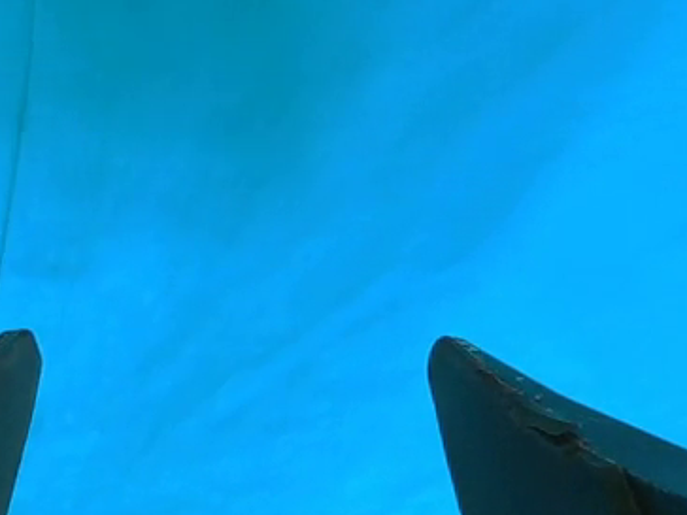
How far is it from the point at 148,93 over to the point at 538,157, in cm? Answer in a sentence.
Taking depth into account, the point at 148,93 and the point at 538,157 are 12 cm apart.

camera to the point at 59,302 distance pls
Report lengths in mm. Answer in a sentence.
The range from the camera to the point at 59,302 is 202 mm.

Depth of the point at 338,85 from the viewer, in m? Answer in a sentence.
From the lens, the point at 338,85 is about 0.20 m away.

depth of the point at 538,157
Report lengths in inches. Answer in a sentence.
The range from the camera to the point at 538,157 is 9 in.

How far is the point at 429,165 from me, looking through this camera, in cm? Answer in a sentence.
The camera sees the point at 429,165 at a depth of 22 cm.

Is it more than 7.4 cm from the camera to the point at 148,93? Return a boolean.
True

